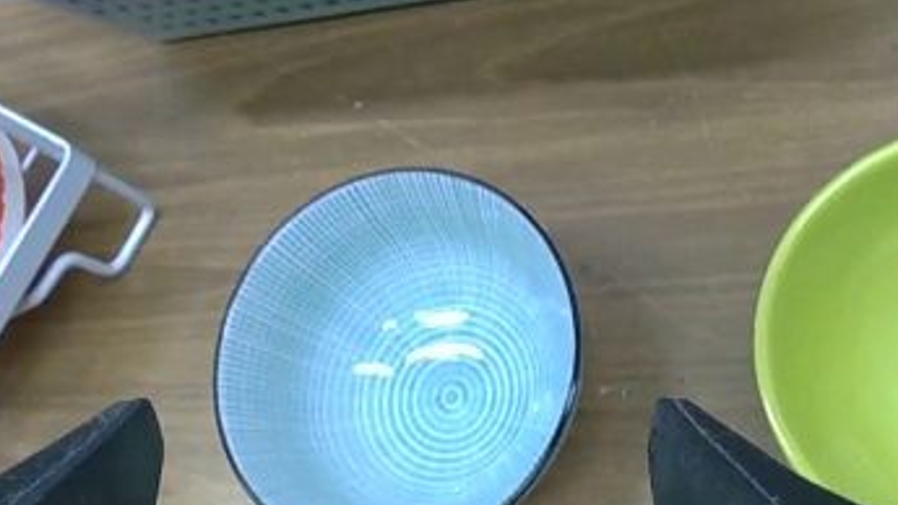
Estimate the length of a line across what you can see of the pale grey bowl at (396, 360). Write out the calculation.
Real size ~ 10.9 cm
Edge pixels: (214, 364), (579, 364)
Size in pixels = 579 - 214 = 365 px
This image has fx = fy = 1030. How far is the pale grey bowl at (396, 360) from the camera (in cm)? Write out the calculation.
Distance from the camera = focal length * real size / size in pixels = 1030 * 10.9 / 365 = 30.8 cm
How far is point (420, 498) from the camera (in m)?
0.304
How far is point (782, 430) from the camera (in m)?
0.245
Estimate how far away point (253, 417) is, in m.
0.304
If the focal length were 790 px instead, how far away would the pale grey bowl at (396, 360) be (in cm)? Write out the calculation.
Distance from the camera = focal length * real size / size in pixels = 790 * 10.9 / 365 = 23.6 cm
